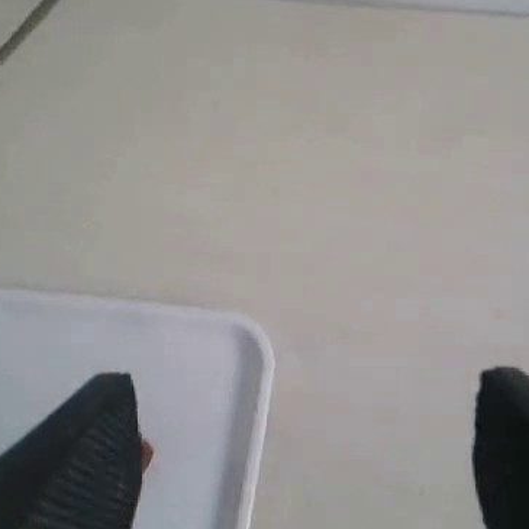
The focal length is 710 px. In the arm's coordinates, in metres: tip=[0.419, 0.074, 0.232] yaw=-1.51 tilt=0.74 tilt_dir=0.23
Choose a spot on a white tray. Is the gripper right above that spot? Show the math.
White tray: pixel (15, 352)
Going straight down, the gripper lands at: (371, 480)
Offset right in the picture ≈ -0.200 m
Offset up in the picture ≈ 0.068 m
Picture right, in the arm's axes = (cos(yaw), sin(yaw)) = (cos(-1.51), sin(-1.51)) = (0.061, -0.998)
Picture up, in the arm's axes = (-sin(yaw), cos(yaw)) = (0.998, 0.061)
Move = offset right × picture right + offset up × picture up = -0.200 × (0.061, -0.998) + 0.068 × (0.998, 0.061) = (0.056, 0.204) m
Target = tip + move = (0.419, 0.074) + (0.056, 0.204) = (0.475, 0.278) m
Length of the move = √(0.056² + 0.204²) = 0.212 m
Lined up (within 0.02 m)? 0.212 ≥ 0.02, so no
